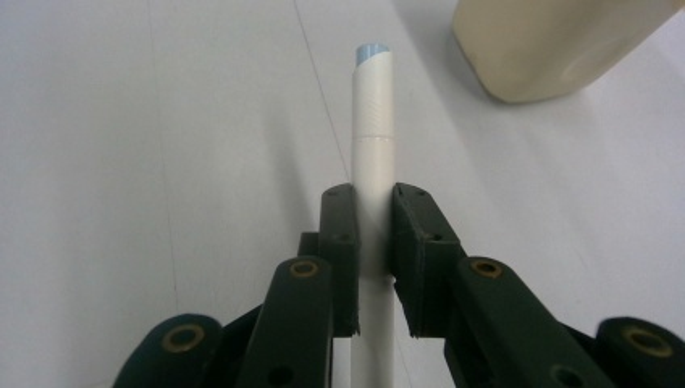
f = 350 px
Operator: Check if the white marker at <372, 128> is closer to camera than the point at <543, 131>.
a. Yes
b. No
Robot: a
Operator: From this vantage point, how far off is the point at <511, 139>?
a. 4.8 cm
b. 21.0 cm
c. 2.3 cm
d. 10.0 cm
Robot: b
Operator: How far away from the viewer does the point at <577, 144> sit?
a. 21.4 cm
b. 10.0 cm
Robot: a
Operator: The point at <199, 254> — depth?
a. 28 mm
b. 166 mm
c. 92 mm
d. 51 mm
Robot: b
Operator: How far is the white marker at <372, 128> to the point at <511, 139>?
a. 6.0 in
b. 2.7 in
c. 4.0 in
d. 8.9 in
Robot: a
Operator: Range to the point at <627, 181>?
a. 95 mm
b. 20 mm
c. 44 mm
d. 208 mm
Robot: d
